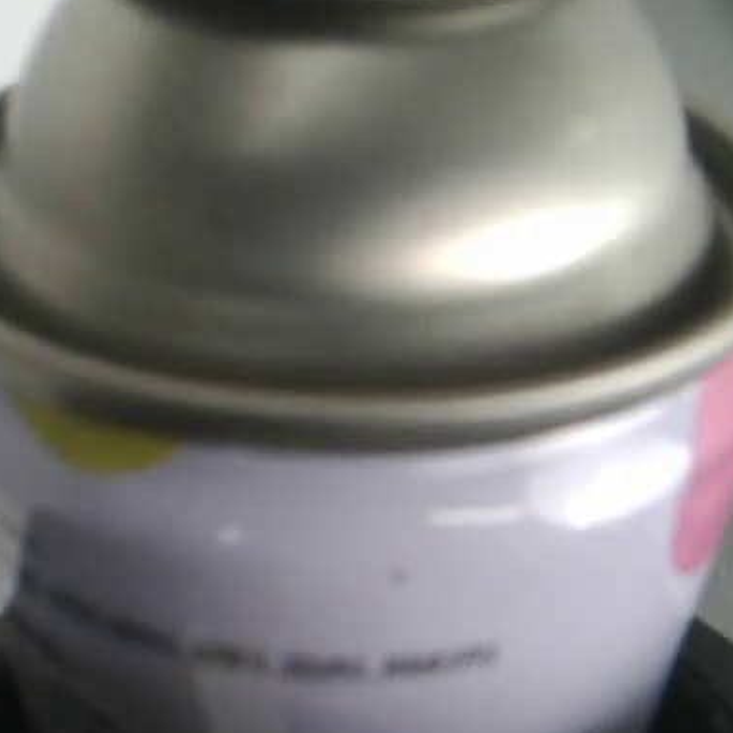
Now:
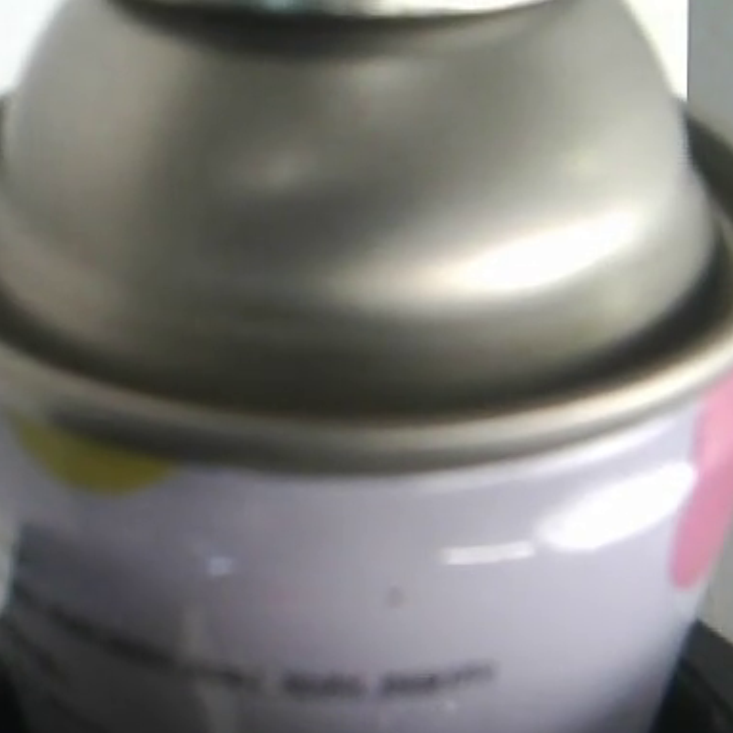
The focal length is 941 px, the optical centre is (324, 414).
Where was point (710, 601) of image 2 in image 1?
out of view
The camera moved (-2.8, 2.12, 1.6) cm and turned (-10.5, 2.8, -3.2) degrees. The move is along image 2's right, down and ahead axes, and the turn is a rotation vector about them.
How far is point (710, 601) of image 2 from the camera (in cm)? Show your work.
In image 1: out of view, so can't triangulate
Depth by eye ≈ 83.5 cm
